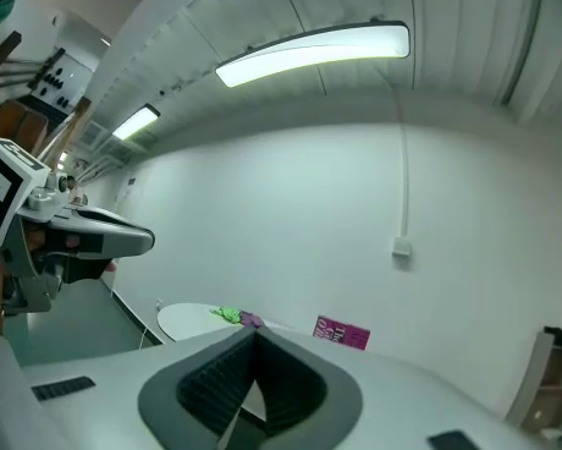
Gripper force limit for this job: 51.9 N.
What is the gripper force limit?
The gripper force limit is 51.9 N.

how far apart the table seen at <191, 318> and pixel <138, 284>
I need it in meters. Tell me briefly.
approx 1.53 m

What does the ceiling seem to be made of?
It looks like ribbed or corrugated metal panels.

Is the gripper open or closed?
It looks closed or nearly closed.

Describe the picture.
A wide-angle, tilted view of a white-walled room with bright ceiling lights, a robot arm or similar device at the left, a pale surface with a pink book-like item and green and purple cloth-like items, and dark gripper fingers at the bottom.

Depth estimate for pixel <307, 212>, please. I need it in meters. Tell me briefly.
Pixel <307, 212> sits about 1.13 m away.

